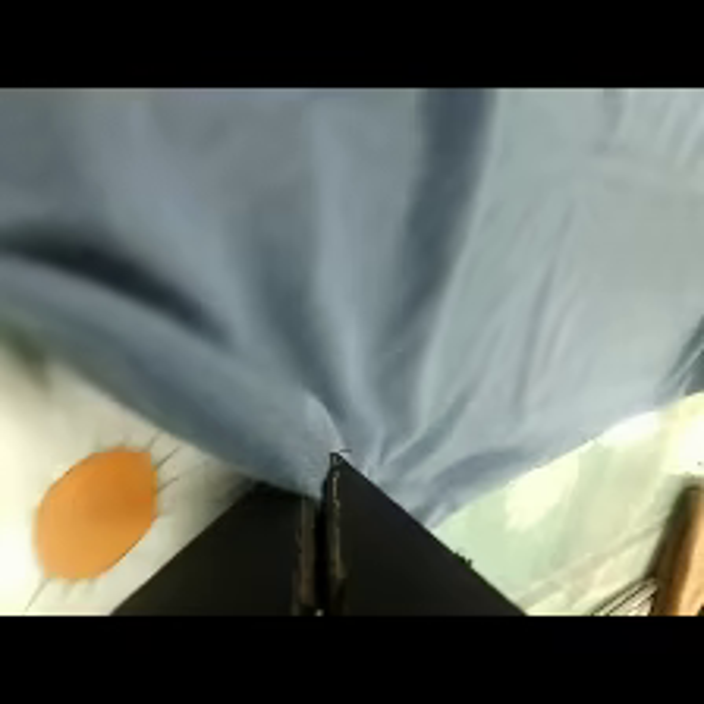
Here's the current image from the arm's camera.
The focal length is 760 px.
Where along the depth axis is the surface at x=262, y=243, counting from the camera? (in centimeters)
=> 21.7cm
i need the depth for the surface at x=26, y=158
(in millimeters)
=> 159mm
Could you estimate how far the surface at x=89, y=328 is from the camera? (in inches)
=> 7.1in
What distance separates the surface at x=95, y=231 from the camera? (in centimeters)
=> 17.5cm
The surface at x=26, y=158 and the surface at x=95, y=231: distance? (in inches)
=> 0.9in
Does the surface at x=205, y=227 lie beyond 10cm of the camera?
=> Yes
